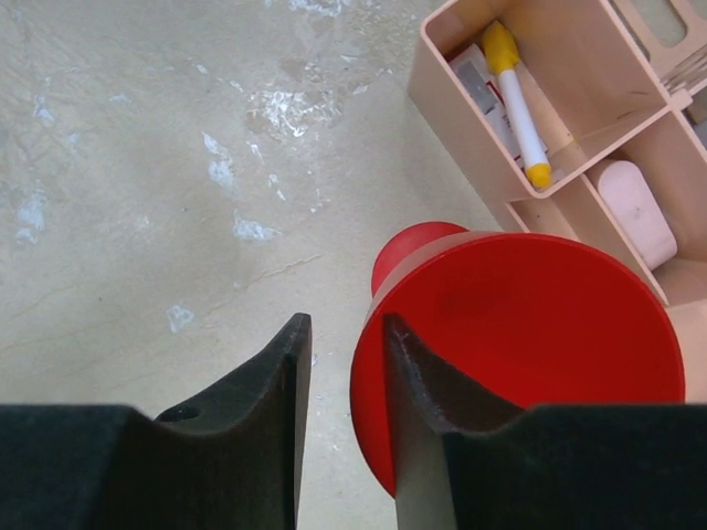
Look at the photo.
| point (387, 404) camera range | 4.8 in |
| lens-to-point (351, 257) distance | 11.1 in |
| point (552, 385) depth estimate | 5.1 in |
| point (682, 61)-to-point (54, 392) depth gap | 1.6 in |
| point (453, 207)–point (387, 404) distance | 7.0 in |
